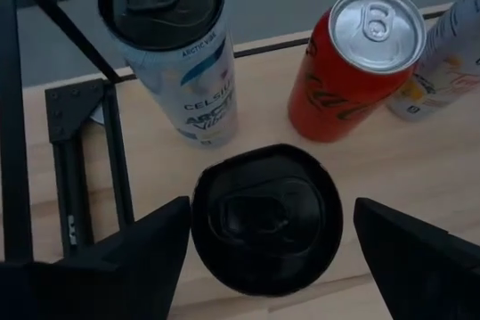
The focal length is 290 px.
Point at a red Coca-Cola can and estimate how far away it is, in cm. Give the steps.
Pixel: (367, 44)
Edge pixels: (316, 24), (384, 98)
Size in the image = √((384 - 316)² + (98 - 24)²) = 100 px
Physical size ≈ 5.8 cm
Depth = focal length × physical size / size in the image = 290 × 5.8 / 100 = 16.8 cm
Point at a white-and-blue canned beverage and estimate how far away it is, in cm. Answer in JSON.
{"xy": [171, 32], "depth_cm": 12.0}
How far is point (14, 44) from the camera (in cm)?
13.9
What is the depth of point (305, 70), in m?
0.188
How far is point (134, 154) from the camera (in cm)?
26.5
